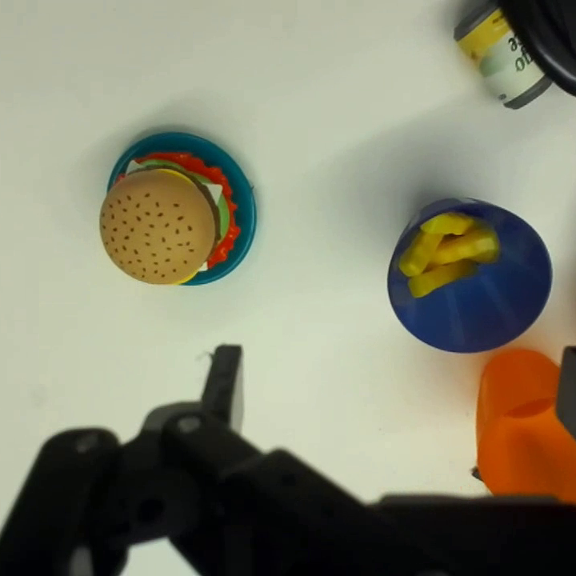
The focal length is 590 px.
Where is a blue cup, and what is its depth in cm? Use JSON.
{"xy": [482, 317], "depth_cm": 32.4}
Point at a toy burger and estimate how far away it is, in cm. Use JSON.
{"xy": [158, 227], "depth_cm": 31.8}
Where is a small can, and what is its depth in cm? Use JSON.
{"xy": [502, 69], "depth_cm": 30.2}
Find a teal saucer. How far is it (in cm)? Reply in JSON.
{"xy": [247, 204], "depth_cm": 36.2}
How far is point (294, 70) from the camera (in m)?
0.342
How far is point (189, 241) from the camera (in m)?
0.322
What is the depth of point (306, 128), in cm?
35.3
